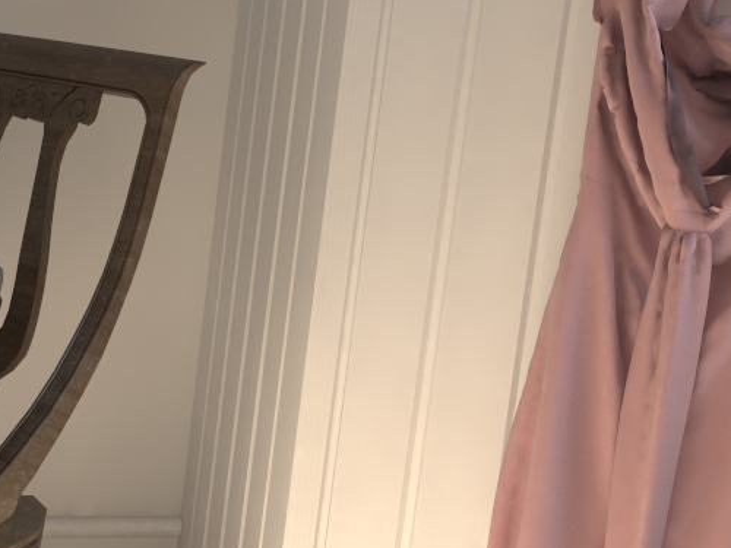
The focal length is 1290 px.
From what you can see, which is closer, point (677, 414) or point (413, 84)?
point (677, 414)

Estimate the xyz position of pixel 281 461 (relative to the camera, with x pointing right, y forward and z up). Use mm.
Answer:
(-97, 1538, -218)

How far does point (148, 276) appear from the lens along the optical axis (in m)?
2.02

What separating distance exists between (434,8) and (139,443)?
0.99 meters

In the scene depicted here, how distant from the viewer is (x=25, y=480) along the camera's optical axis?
4.29ft

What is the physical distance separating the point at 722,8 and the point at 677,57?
0.06m

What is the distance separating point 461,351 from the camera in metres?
1.38

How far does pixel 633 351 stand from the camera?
4.04ft

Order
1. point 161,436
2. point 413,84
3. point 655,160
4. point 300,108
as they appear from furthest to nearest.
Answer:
point 161,436 > point 300,108 > point 413,84 > point 655,160

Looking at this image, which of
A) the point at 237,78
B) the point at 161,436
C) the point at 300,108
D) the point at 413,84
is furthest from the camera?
the point at 161,436

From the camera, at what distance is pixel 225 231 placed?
1943mm

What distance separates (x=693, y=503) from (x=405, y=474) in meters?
0.32

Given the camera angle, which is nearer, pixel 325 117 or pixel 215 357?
pixel 325 117

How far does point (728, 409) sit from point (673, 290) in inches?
5.4

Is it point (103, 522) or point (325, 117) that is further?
point (103, 522)

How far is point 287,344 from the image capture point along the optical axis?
1.55m

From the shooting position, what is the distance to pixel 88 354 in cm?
137

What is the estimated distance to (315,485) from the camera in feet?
4.85

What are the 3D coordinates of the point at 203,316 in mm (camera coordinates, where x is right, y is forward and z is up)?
(-252, 2048, -65)

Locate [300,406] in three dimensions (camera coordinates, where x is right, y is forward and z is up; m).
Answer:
(-0.07, 1.48, -0.15)

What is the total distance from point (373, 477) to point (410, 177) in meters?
0.33

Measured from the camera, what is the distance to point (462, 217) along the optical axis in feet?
4.47

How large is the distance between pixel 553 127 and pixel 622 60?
13cm
